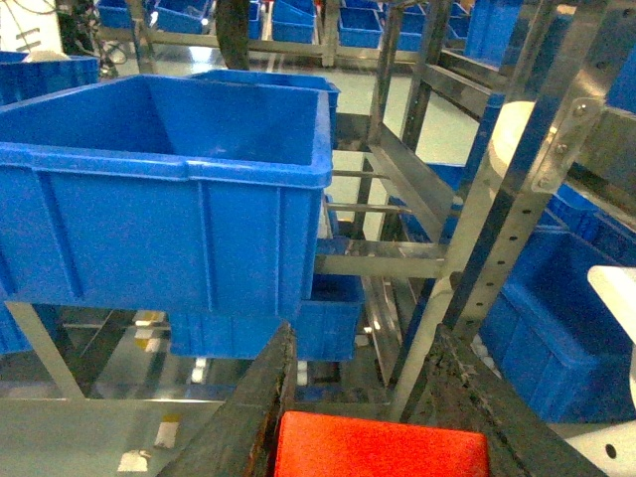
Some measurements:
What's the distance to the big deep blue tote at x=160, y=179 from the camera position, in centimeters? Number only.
31.5
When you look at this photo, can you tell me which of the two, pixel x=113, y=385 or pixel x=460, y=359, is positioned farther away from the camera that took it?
pixel x=113, y=385
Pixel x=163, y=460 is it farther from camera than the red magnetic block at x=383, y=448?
yes
